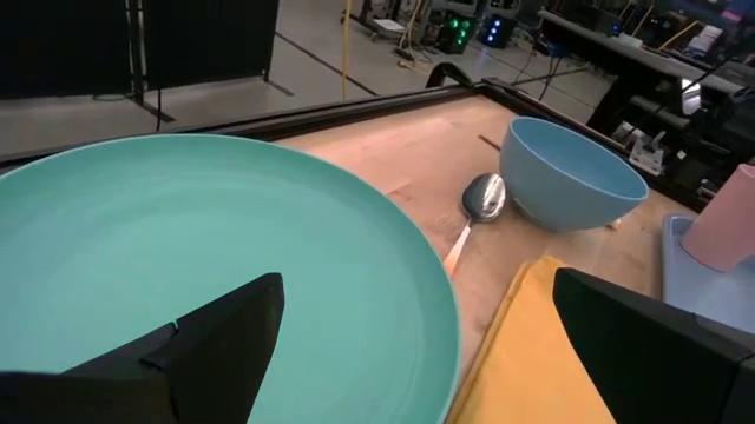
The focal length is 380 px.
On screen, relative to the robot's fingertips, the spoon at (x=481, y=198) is higher.
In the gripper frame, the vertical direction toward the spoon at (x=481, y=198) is down.
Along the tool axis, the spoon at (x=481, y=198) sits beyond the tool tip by 26.1 centimetres.
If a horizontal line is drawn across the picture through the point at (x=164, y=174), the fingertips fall below it.
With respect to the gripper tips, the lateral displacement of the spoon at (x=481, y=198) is 8.8 centimetres right.
